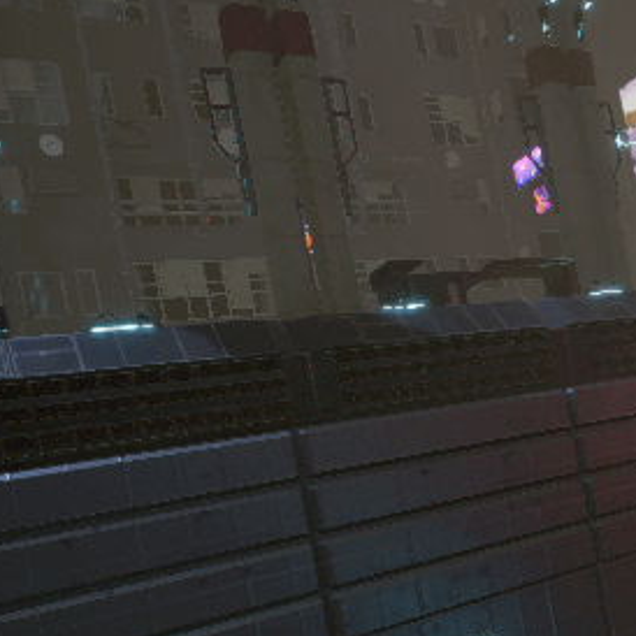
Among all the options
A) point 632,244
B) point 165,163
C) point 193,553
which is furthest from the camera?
point 632,244

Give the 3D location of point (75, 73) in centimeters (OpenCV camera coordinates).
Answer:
(-699, -686, 2487)

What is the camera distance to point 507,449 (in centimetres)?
1386

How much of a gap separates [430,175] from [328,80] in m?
9.76

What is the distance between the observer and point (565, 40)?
23.7 metres

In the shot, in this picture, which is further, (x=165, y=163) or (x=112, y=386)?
(x=165, y=163)

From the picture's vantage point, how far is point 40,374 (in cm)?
1170

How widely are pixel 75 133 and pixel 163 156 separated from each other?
2530 millimetres

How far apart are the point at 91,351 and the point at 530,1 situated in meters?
17.6

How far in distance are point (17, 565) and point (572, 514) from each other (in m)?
9.97

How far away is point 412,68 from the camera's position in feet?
98.6

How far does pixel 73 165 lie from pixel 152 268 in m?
3.51

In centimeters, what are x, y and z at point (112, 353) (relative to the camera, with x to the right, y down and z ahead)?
(-323, 68, 1239)

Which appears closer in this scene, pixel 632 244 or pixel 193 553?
pixel 193 553

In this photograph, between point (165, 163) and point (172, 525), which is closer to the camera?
point (172, 525)

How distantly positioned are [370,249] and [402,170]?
137 inches

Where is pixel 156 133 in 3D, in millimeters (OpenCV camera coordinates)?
(-4823, -5367, 25330)

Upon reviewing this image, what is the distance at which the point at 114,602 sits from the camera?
10498 mm

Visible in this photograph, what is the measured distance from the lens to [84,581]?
10446 mm

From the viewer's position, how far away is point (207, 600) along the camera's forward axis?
11.0 metres

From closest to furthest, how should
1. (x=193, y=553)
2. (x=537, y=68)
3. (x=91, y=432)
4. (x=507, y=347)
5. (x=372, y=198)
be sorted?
(x=193, y=553)
(x=91, y=432)
(x=507, y=347)
(x=537, y=68)
(x=372, y=198)

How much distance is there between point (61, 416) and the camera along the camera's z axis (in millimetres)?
11547

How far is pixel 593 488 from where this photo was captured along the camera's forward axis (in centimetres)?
1435
